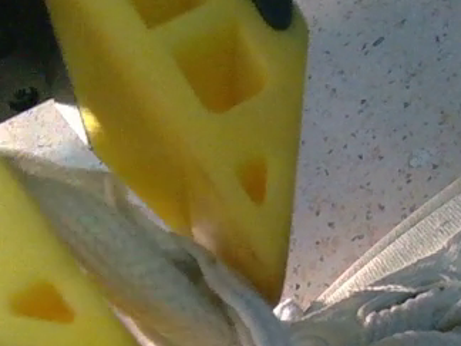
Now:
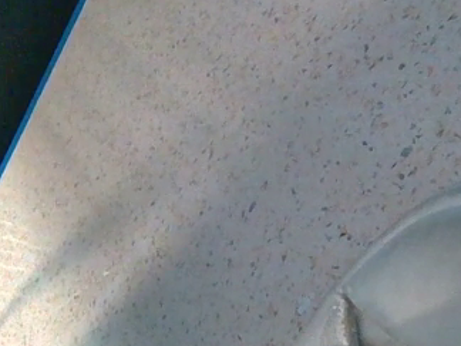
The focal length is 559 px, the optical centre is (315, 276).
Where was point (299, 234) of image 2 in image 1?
[433, 85]
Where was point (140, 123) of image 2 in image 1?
out of view
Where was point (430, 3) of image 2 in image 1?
out of view
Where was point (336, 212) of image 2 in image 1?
out of view
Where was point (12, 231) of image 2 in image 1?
out of view
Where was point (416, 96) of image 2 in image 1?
out of view
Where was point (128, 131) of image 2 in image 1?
out of view
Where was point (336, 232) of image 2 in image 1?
out of view
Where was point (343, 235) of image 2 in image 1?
out of view
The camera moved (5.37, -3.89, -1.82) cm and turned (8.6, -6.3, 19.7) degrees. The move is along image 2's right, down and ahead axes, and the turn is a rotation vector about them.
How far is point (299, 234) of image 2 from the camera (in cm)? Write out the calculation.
Match in image 1: (433, 85)
Lens distortion: small
With the camera's turn undone = (433, 85) rotated by (-8.6, 6.3, -19.7) degrees = (434, 132)
Shift in x = 434 - 299 = 135 px
Pixels from centre = 434 - 315 = 119 px
Depth = (focal length × move right - pixels from centre × move ahead) / shift = (559 × 5.37 - 119 × (-1.82)) / 135 = (3001.83 - (-216.58)) / 135 = 3218.41 / 135 = 23.8 cm
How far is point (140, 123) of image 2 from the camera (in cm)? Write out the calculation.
Match in image 1: out of view, so can't triangulate
Depth ≈ 37.3 cm
